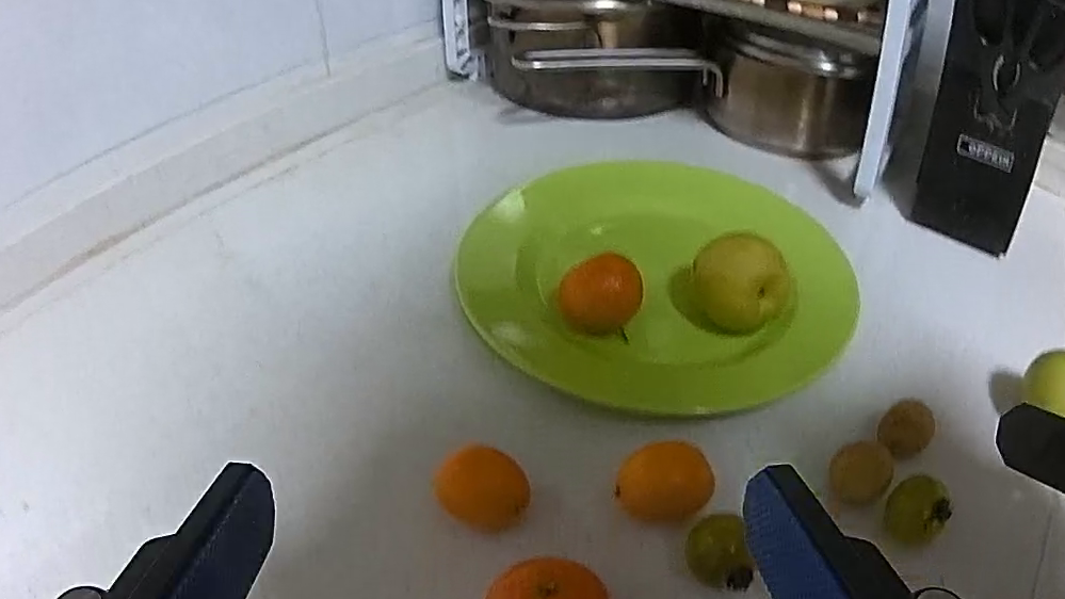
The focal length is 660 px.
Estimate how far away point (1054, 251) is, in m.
0.378
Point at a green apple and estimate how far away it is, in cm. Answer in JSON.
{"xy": [1063, 386], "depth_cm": 22.8}
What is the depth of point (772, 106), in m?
0.466
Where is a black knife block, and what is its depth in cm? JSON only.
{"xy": [997, 103], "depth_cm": 33.1}
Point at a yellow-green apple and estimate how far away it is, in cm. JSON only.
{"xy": [741, 281], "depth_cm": 29.9}
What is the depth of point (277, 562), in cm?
23.5
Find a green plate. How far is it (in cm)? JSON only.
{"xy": [810, 306], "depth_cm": 32.3}
